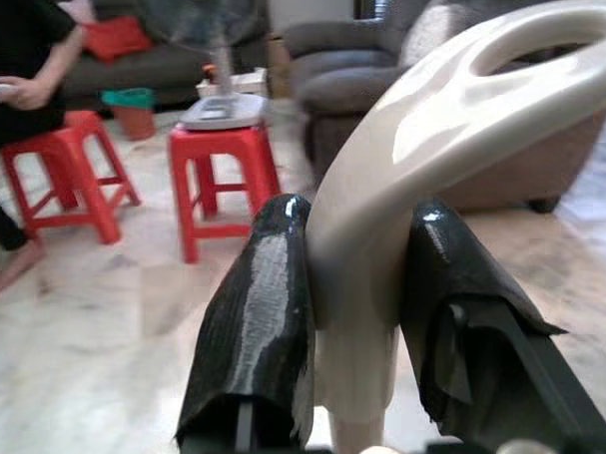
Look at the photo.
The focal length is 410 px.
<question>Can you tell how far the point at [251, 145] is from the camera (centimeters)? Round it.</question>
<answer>108 cm</answer>
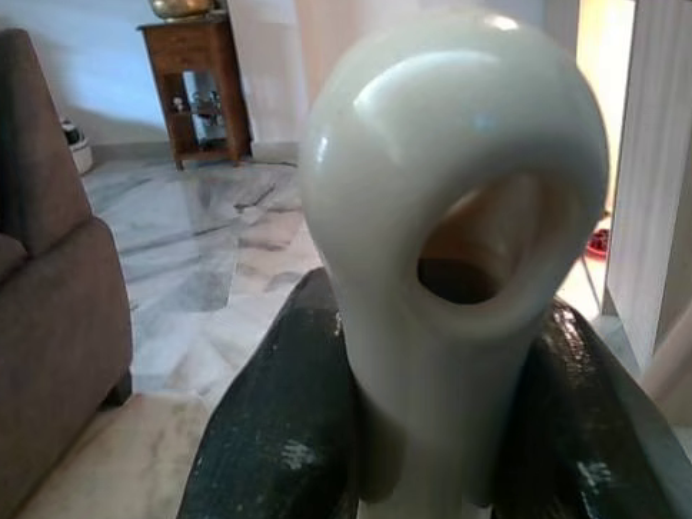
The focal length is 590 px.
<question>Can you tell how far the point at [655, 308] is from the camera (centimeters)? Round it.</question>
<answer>103 cm</answer>
